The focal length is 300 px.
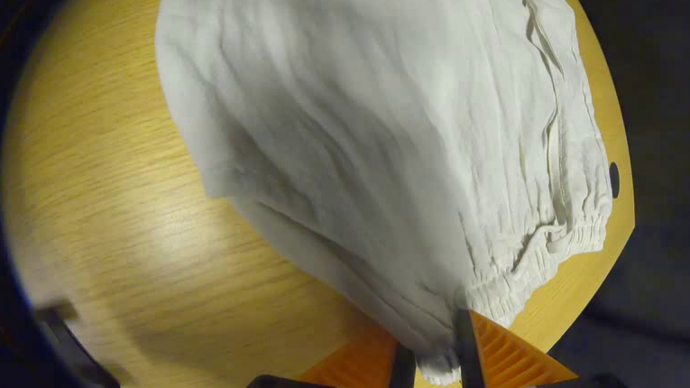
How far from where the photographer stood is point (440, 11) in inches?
5.01

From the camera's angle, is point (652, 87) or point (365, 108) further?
point (652, 87)

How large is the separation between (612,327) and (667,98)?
0.444m

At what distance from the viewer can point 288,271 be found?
0.116m

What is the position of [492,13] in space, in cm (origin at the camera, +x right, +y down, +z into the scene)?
(9.0, -14.3, 14.2)

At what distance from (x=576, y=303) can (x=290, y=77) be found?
337 millimetres

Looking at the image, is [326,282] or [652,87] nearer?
[326,282]

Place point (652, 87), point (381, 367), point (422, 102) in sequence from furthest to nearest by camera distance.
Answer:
point (652, 87) → point (422, 102) → point (381, 367)

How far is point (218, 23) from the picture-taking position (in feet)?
0.310

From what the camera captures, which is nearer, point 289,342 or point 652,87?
point 289,342

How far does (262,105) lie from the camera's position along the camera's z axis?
106 mm

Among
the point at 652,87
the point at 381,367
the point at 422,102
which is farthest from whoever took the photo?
the point at 652,87

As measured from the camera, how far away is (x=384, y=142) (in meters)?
0.119

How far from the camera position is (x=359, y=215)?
4.65 inches

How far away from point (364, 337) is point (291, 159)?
0.091 meters

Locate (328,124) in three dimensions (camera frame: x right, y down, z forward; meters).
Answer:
(-0.007, -0.031, 0.113)

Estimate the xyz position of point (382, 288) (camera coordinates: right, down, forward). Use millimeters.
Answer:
(15, 47, 119)

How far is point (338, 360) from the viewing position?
9.3 centimetres

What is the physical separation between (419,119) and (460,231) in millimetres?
66

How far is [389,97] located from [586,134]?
214mm

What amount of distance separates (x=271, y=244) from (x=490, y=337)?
10.0 centimetres

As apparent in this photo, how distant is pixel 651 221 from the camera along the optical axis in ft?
0.923

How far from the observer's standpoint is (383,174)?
12.0 cm
